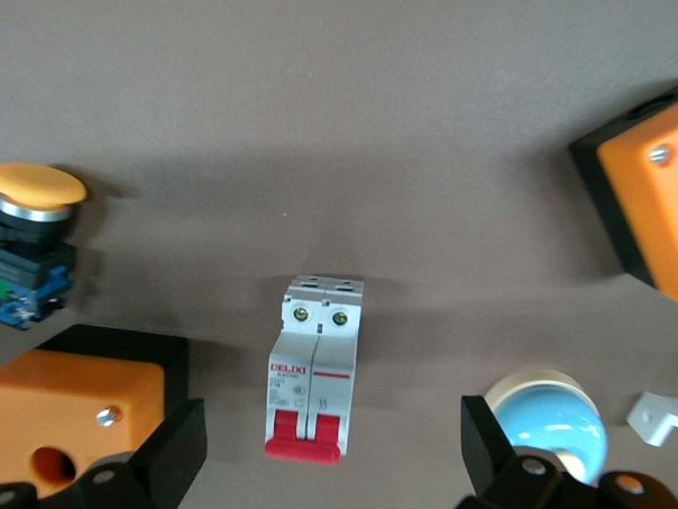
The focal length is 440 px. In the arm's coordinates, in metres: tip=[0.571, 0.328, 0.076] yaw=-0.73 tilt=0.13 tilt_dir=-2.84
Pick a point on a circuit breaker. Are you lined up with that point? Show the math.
Circuit breaker: at (315, 367)
Going straight down, the gripper lands at: (337, 382)
Offset right in the image ≈ -0.009 m
Offset up in the image ≈ 0.007 m
Image right, in the arm's axes = (cos(yaw), sin(yaw)) = (cos(-0.73), sin(-0.73)) = (0.745, -0.667)
Image up, in the arm's axes = (-sin(yaw), cos(yaw)) = (0.667, 0.745)
Move = offset right × image right + offset up × image up = -0.009 × (0.745, -0.667) + 0.007 × (0.667, 0.745) = (-0.002, 0.011) m
Goal = tip + move = (0.571, 0.328) + (-0.002, 0.011) = (0.569, 0.339) m
Length of the move = √((-0.002)² + 0.011²) = 0.011 m
Lined up (within 0.02 m)? 0.011 < 0.02, so yes
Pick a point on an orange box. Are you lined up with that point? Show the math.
Orange box: at (80, 408)
Going straight down, the gripper lands at: (337, 382)
Offset right in the image ≈ -0.113 m
Offset up in the image ≈ -0.015 m
Image right, in the arm's axes = (cos(yaw), sin(yaw)) = (cos(-0.73), sin(-0.73)) = (0.745, -0.667)
Image up, in the arm's axes = (-sin(yaw), cos(yaw)) = (0.667, 0.745)
Move = offset right × image right + offset up × image up = -0.113 × (0.745, -0.667) + (-0.015) × (0.667, 0.745) = (-0.094, 0.064) m
Goal = tip + move = (0.571, 0.328) + (-0.094, 0.064) = (0.477, 0.392) m
Length of the move = √((-0.094)² + 0.064²) = 0.114 m
Lined up (within 0.02 m)? 0.114 ≥ 0.02, so no
